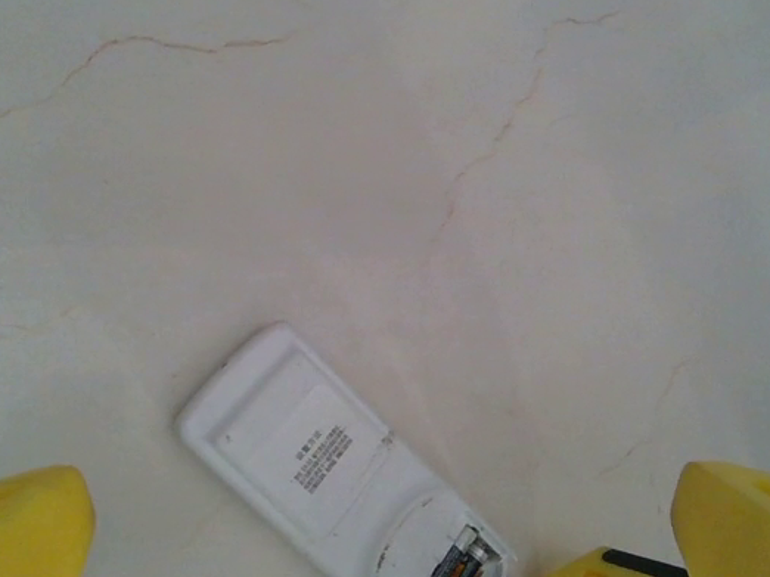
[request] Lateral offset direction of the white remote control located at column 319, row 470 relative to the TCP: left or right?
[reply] left
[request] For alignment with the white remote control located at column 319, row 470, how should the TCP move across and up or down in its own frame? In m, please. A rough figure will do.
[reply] left by 0.02 metres / down by 0.08 metres
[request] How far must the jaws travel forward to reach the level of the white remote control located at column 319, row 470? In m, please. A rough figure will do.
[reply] 0.09 metres
